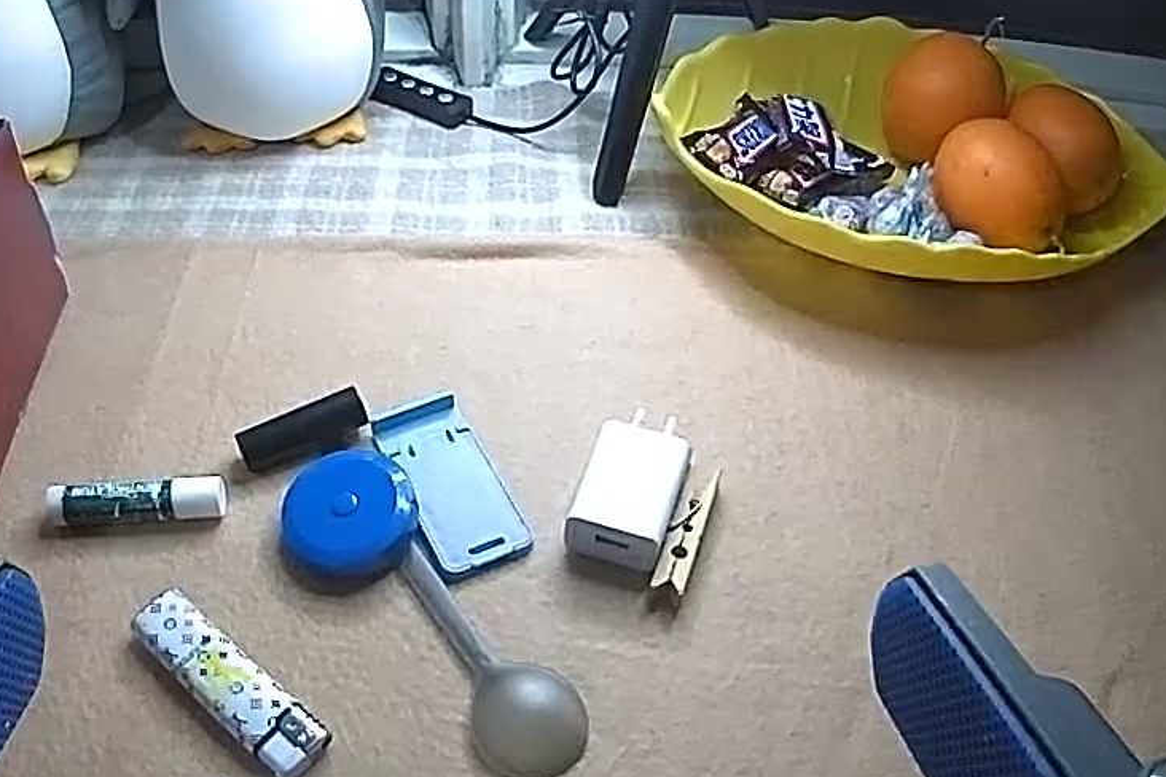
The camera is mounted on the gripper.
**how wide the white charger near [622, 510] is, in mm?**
I'd put it at 35 mm.

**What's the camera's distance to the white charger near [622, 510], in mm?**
Depth: 334 mm.

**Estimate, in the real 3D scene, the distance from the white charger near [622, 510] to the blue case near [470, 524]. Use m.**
I get 0.056 m.

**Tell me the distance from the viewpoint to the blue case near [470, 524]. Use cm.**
About 35.2 cm.

